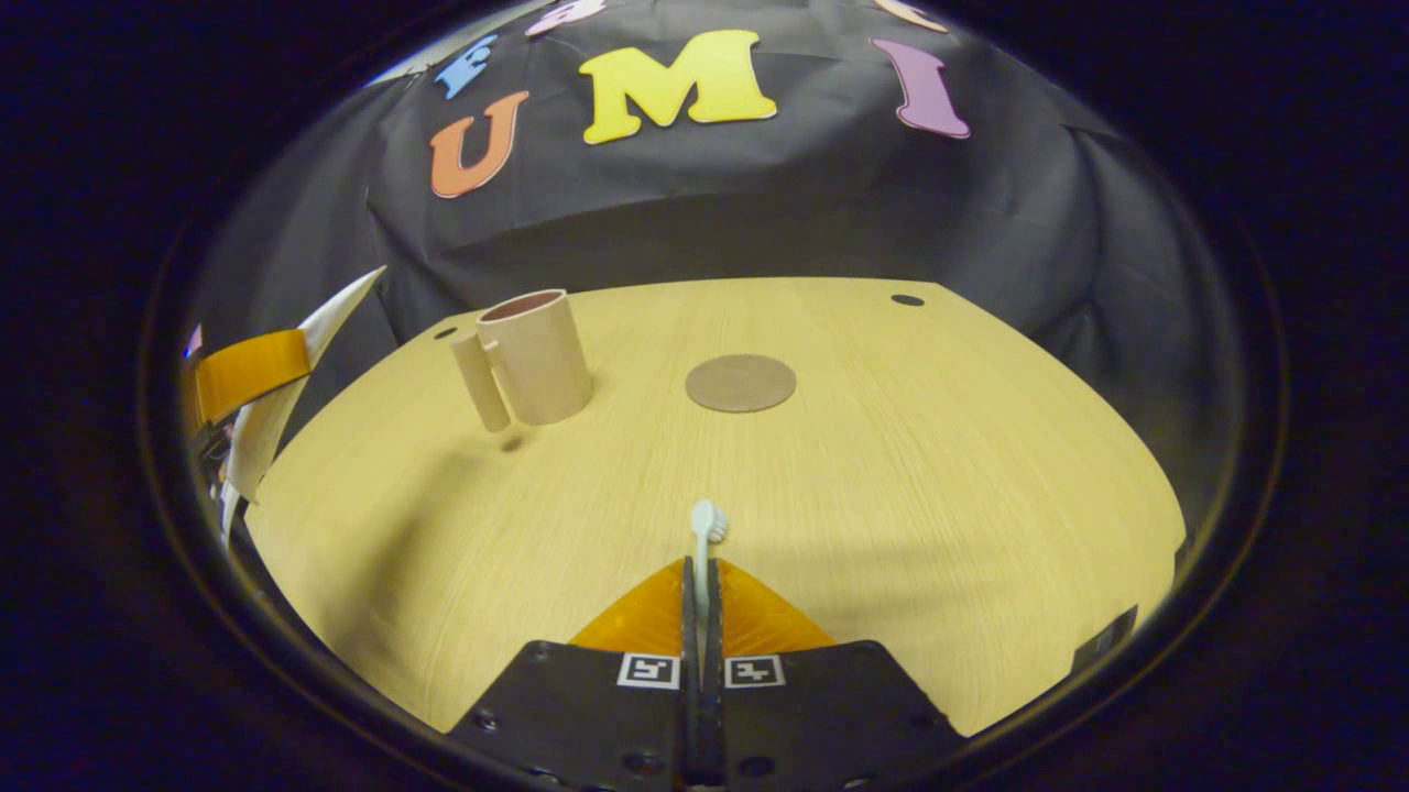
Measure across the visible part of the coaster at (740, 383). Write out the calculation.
Real size ≈ 9.5 cm
Edge pixels: (686, 383), (797, 383)
Size in pixels = 797 - 686 = 111 px
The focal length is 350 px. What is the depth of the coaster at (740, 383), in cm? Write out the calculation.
Distance from the camera = focal length × real size / size in pixels = 350 × 9.5 / 111 = 30.0 cm
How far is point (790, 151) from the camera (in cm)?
43.7
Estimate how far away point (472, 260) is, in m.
0.66
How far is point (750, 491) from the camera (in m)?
0.20
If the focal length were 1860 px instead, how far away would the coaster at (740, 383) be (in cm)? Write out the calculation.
Distance from the camera = focal length × real size / size in pixels = 1860 × 9.5 / 111 = 159.2 cm
